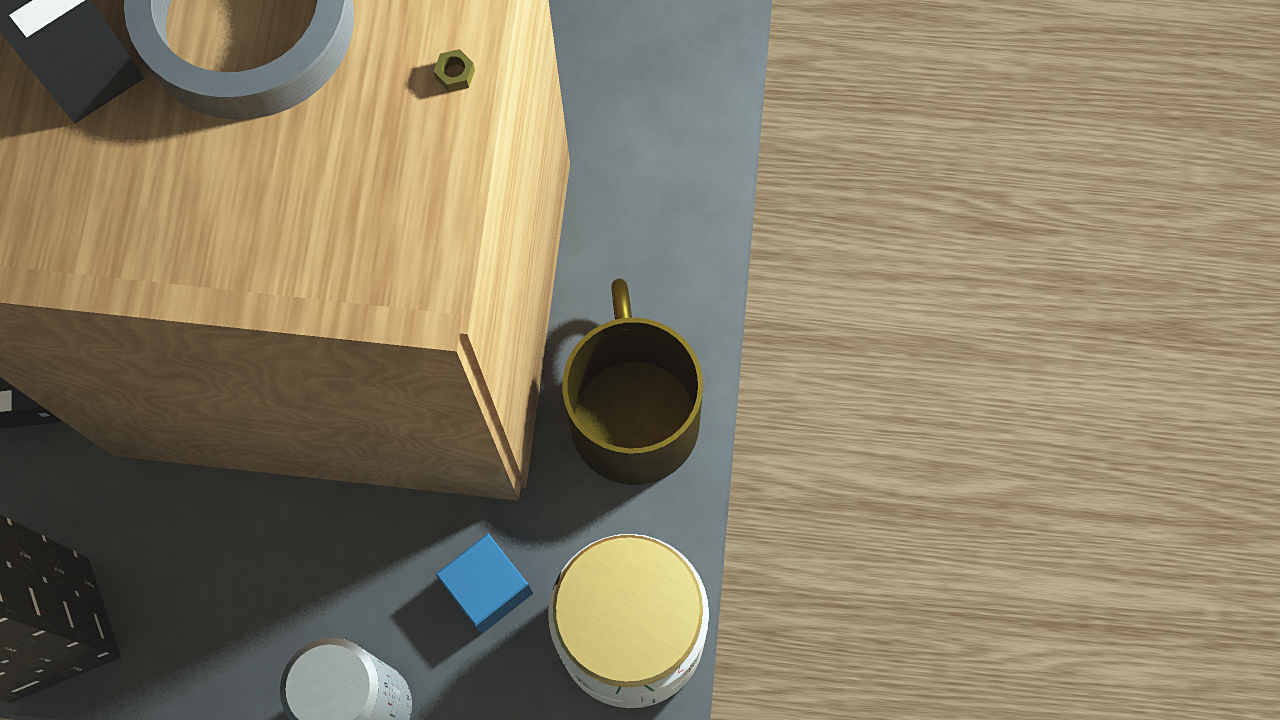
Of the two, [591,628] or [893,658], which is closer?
[591,628]

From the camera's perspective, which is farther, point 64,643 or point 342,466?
point 342,466

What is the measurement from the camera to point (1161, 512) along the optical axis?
1820 mm

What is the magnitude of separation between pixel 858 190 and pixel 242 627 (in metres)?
1.087

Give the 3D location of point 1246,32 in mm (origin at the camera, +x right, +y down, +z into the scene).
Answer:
(720, -389, 1978)

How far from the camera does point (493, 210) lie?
77.5 cm

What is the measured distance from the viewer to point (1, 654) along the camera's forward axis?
90.8 cm

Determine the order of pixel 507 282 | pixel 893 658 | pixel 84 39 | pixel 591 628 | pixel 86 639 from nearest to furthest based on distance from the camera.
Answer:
pixel 84 39, pixel 507 282, pixel 591 628, pixel 86 639, pixel 893 658

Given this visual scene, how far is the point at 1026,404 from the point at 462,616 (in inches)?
38.96

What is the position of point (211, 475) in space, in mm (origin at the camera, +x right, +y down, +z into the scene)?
(-272, 73, 1060)

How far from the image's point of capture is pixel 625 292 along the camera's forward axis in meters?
1.010

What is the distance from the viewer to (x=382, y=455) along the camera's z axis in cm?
96.7

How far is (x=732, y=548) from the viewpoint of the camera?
5.952 ft

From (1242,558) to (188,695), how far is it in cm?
121.5

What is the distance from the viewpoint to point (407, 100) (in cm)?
76.7

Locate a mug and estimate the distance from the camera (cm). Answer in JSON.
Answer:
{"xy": [633, 396], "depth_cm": 106.7}

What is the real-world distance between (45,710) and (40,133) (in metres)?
0.418

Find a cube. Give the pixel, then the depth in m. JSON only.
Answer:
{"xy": [484, 583], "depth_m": 0.998}

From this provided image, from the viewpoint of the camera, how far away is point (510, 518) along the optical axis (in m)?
1.050
